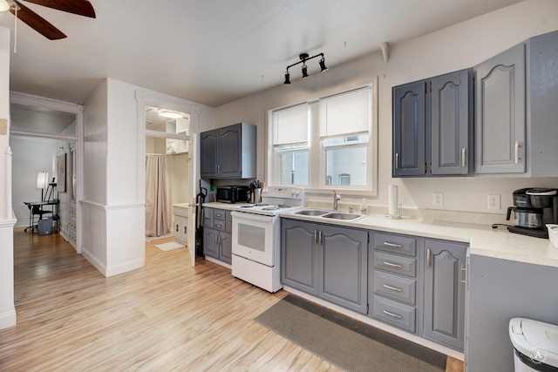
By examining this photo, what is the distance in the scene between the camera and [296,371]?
1.63 m

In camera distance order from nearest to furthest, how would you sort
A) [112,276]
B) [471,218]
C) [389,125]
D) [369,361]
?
[369,361] < [471,218] < [389,125] < [112,276]

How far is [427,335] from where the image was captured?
1.79m

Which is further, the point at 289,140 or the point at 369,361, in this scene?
the point at 289,140

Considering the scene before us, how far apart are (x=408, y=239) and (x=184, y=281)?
2.64 metres

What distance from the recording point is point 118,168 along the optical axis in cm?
333

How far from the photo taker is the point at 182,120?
4930mm

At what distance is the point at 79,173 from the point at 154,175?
1.34 m

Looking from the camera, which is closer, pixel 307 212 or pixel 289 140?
pixel 307 212

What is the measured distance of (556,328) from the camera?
1115 millimetres

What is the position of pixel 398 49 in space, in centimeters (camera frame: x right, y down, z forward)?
(122, -139, 243)

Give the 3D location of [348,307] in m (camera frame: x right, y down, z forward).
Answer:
(0.64, 1.12, 2.21)

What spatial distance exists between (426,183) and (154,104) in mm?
3851

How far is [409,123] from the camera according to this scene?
82.9 inches

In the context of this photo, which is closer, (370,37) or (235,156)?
(370,37)

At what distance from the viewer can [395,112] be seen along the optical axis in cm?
218

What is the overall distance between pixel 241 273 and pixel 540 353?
2.57 meters

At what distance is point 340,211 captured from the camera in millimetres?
2779

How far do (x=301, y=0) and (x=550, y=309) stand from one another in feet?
7.93

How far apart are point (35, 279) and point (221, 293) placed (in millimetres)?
2547

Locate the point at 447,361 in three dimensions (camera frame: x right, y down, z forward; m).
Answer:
(1.21, 1.25, 1.71)

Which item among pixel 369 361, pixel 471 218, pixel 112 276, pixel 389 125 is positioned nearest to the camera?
pixel 369 361

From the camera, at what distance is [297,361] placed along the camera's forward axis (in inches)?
67.8
